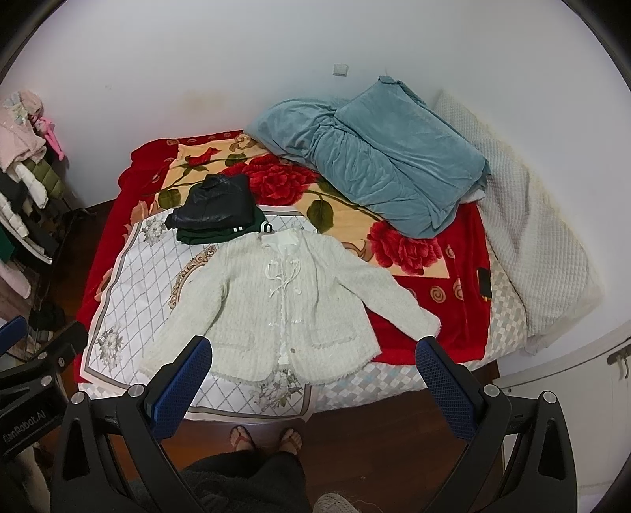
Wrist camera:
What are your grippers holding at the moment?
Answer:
Nothing
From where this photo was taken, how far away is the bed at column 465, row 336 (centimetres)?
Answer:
71.9 centimeters
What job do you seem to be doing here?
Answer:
Folding clothes
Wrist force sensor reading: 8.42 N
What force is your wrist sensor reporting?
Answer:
The wrist sensor is reporting 8.42 N.
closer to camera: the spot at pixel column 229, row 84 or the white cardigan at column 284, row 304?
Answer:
the white cardigan at column 284, row 304
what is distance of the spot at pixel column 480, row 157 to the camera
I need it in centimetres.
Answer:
84.7 centimeters
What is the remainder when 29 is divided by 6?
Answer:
The remainder is 5.
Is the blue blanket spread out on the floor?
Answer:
No
